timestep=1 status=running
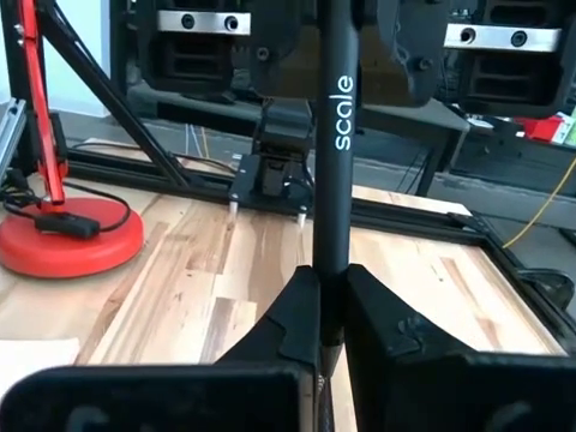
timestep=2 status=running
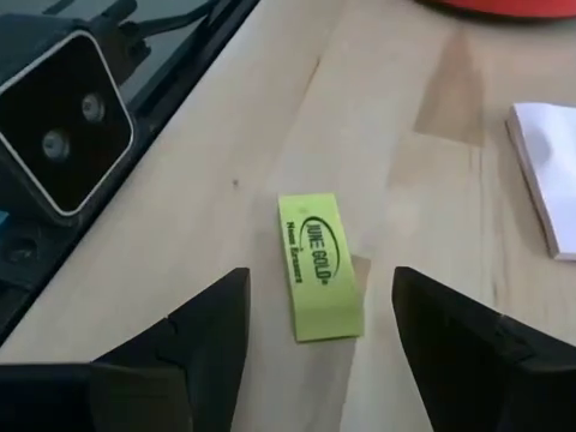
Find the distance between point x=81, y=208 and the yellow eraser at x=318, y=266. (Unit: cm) 8
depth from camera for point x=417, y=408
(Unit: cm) 10
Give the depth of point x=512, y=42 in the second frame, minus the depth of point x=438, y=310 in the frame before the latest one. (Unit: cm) -26
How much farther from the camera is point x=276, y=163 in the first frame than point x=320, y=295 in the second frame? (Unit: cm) 48
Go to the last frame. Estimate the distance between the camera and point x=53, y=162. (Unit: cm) 11
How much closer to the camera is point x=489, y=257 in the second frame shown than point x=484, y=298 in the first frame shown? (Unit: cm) 39
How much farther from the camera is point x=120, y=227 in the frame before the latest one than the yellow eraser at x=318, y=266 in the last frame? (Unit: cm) 32
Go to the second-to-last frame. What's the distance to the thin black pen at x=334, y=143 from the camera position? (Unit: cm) 10
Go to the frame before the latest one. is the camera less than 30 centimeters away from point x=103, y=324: No
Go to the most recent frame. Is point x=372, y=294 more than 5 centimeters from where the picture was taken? Yes
